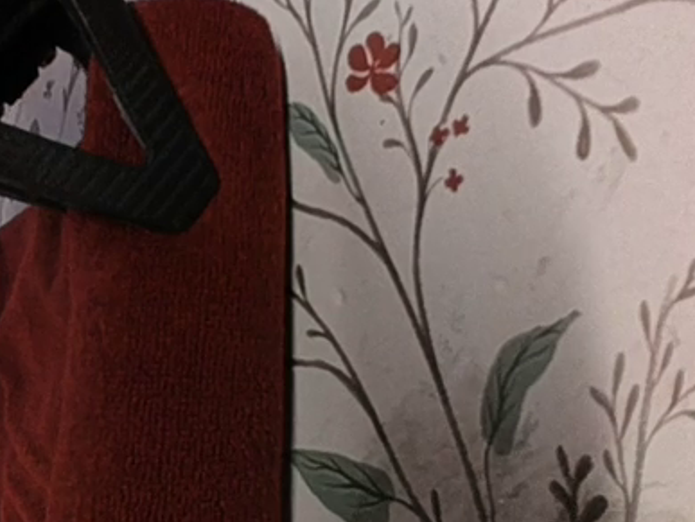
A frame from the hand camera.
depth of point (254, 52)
Roughly 0.133 m from the viewpoint.
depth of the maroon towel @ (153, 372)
Roughly 0.110 m from the viewpoint.
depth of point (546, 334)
Roughly 0.098 m from the viewpoint.
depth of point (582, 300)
Roughly 0.095 m from the viewpoint.
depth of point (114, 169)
Roughly 0.111 m from the viewpoint.
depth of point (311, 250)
Roughly 0.133 m from the viewpoint.
